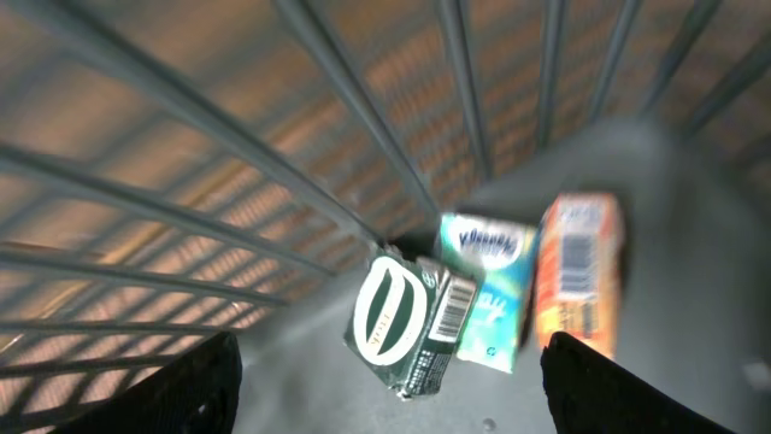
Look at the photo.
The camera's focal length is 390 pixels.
The TCP must translate sideways to align with the Kleenex pack at (x=488, y=247), by 0.053 meters to the right.
Depth-wise, along the approach, the Kleenex pack at (x=488, y=247) lies in front of the fingers by 0.104 meters.
